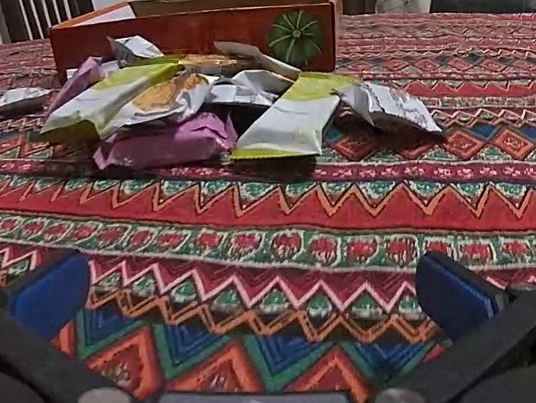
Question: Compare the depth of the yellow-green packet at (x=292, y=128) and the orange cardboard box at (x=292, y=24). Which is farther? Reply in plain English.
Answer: Between the yellow-green packet at (x=292, y=128) and the orange cardboard box at (x=292, y=24), the one lying at greater depth is the orange cardboard box.

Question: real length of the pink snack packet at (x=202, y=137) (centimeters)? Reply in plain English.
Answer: Measured along its longest side, the pink snack packet at (x=202, y=137) is about 9.2 cm.

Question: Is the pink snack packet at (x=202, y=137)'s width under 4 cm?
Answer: Yes.

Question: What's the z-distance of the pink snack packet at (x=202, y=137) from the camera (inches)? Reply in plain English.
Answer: The pink snack packet at (x=202, y=137) appears at a camera distance of 12.2 in.

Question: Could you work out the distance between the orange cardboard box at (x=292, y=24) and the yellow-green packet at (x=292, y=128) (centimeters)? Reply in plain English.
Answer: The vector from the orange cardboard box at (x=292, y=24) to the yellow-green packet at (x=292, y=128) has a length of 21.0 cm.

